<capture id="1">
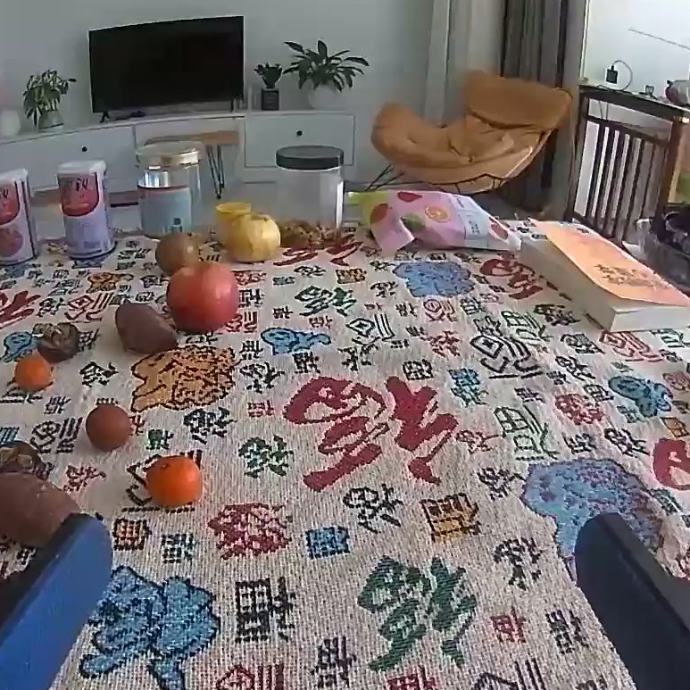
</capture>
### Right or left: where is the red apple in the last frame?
Left

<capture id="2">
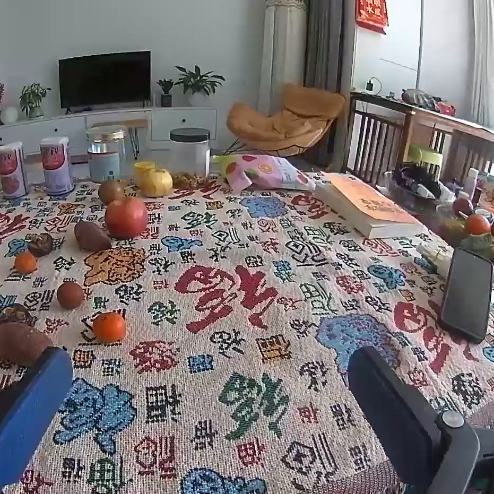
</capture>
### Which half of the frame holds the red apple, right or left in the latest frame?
Left

